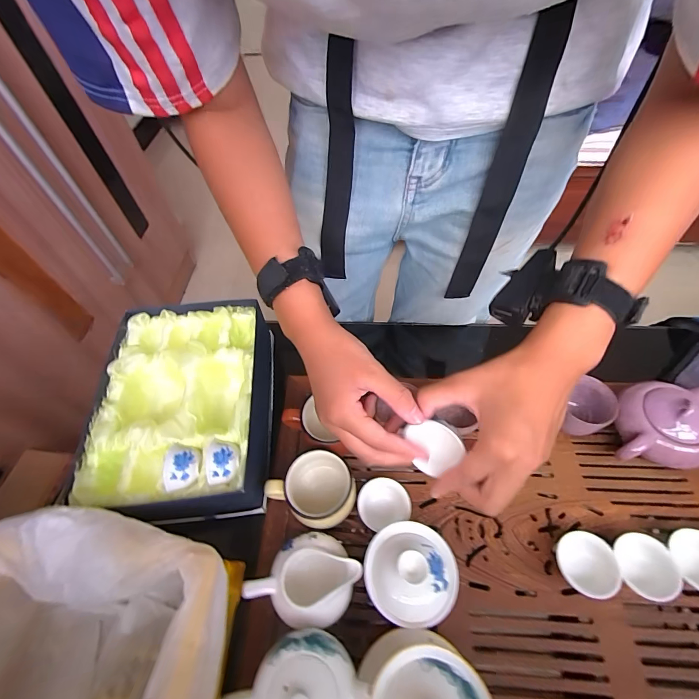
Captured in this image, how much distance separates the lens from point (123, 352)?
1.460ft

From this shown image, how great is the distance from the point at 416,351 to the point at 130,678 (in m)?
0.520

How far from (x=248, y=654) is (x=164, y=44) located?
50.0 cm

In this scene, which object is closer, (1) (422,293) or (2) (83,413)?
(1) (422,293)

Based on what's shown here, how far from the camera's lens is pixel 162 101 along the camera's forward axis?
264 millimetres

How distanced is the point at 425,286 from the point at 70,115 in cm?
99.8

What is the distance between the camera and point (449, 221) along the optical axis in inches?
16.31

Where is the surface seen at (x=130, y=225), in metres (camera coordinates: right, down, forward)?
(-0.656, -0.372, 1.048)

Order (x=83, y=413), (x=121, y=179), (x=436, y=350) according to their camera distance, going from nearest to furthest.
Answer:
(x=436, y=350) → (x=83, y=413) → (x=121, y=179)

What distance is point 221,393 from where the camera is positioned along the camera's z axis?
1.543ft

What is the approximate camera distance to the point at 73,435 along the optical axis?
85.3 cm

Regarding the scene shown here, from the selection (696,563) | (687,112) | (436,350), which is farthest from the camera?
(436,350)

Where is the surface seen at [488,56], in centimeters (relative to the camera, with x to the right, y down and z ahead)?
(11.2, -23.7, 28.3)

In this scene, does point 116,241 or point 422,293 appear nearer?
point 422,293

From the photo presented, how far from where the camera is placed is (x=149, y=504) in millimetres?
343

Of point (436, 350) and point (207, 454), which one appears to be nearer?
point (207, 454)

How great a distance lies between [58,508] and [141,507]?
6.3 centimetres

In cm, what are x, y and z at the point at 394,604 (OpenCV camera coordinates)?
(3.9, 22.2, 30.5)

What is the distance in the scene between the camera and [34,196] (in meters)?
0.753

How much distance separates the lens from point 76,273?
0.869m

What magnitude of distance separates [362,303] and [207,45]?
35.8 cm

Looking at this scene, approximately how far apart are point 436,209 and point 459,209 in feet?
0.080

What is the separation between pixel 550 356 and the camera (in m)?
0.259
